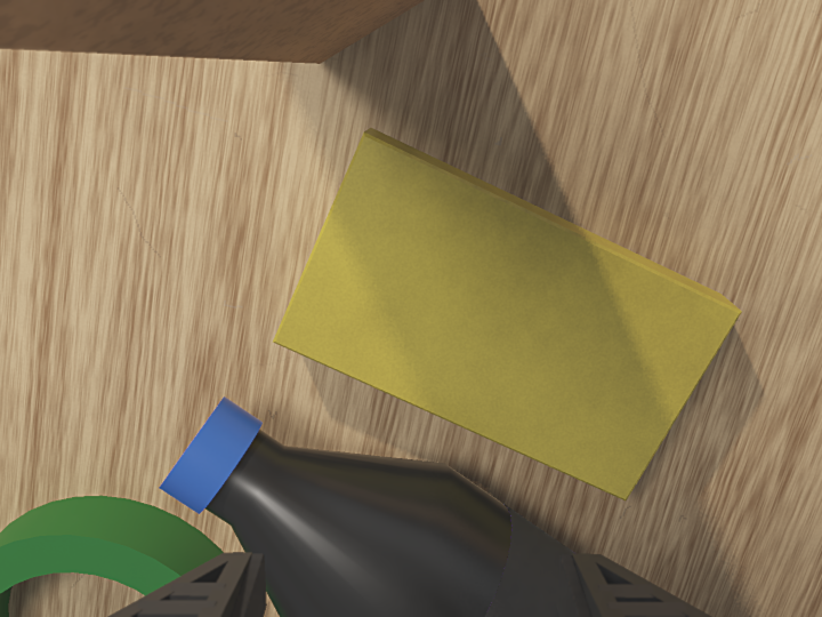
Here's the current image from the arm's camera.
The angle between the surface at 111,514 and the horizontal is 90°.
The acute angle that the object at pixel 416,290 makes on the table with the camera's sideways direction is 25°.
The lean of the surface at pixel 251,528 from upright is 60°.
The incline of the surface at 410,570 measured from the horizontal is 45°.
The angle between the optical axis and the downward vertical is 17°.
